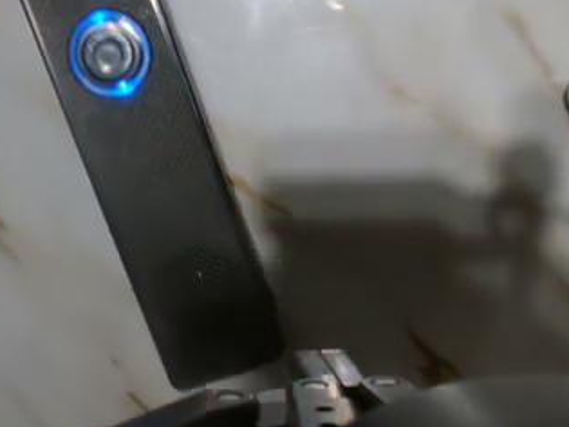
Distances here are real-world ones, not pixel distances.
Prompt: The spot at (x=158, y=31) from the spot at (x=49, y=29), distance?
Response: About 49 mm.

Prompt: What's the z-distance of the spot at (x=8, y=268) from the camera?
Response: About 439 mm.

Prompt: Say which is more distant from the camera: the spot at (x=158, y=31) or the spot at (x=64, y=330).
Response: The spot at (x=64, y=330).

Prompt: please estimate depth for the spot at (x=87, y=246)
Response: About 435 mm.

Prompt: From this vantage point, how far off is the spot at (x=342, y=9)?
Response: About 409 mm.

